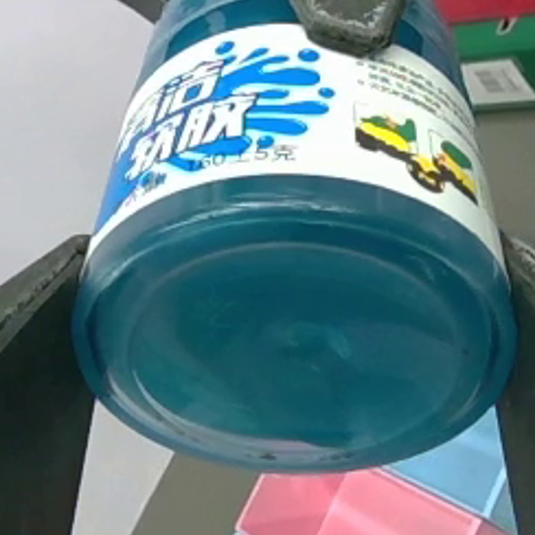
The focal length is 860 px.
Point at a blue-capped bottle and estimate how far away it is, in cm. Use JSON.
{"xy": [292, 299], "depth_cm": 11.1}
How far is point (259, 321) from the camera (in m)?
0.114
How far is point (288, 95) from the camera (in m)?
0.117
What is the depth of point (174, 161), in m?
0.115
